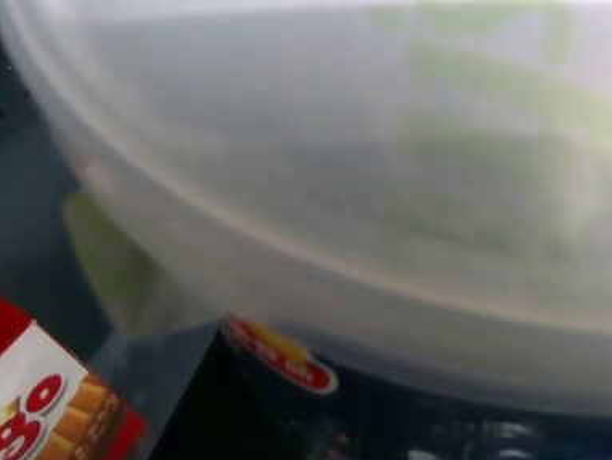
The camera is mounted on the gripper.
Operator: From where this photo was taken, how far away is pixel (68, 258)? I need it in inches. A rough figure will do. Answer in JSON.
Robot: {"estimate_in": 13}
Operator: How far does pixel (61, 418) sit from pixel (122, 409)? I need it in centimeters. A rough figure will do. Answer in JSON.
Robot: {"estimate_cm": 4}
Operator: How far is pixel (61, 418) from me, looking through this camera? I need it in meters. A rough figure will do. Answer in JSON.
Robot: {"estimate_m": 0.21}
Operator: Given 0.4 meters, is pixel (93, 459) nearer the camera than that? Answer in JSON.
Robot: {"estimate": true}
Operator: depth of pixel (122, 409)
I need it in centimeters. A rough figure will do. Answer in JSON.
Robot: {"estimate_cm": 25}
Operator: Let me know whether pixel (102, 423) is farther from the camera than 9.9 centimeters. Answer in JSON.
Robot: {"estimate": true}
